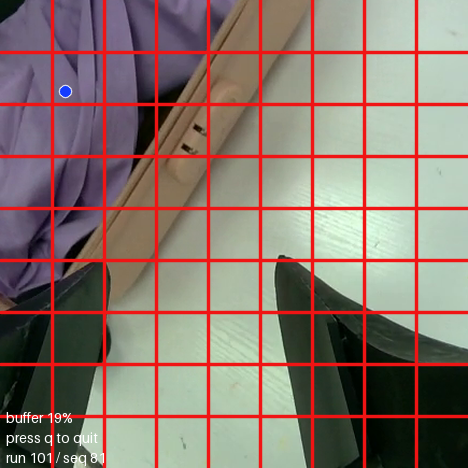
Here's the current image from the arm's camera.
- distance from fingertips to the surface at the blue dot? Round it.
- About 20 centimetres.
